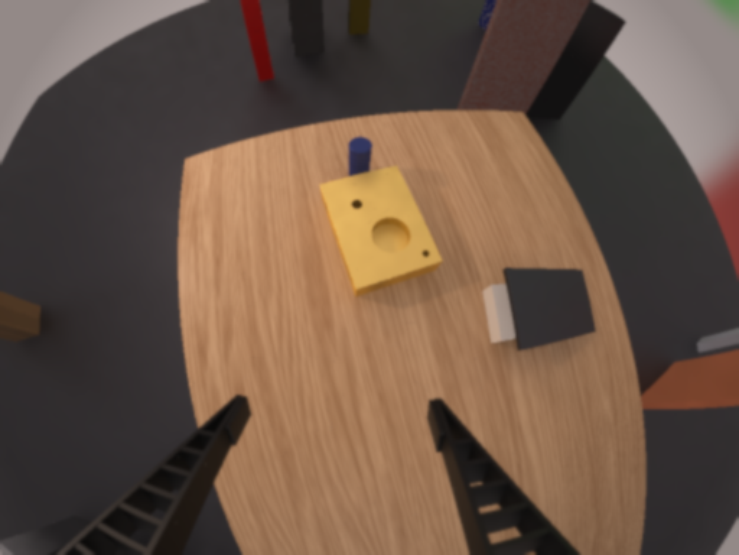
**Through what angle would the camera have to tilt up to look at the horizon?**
72 deg

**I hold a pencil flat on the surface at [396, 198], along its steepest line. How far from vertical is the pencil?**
90 deg

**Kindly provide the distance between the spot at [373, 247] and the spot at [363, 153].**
11.8 cm

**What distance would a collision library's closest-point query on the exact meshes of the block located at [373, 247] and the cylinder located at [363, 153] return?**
0.9 cm

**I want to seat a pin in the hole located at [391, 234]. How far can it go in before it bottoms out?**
1.6 cm

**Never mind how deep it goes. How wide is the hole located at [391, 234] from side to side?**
4.5 cm

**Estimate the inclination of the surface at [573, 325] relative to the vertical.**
78 deg

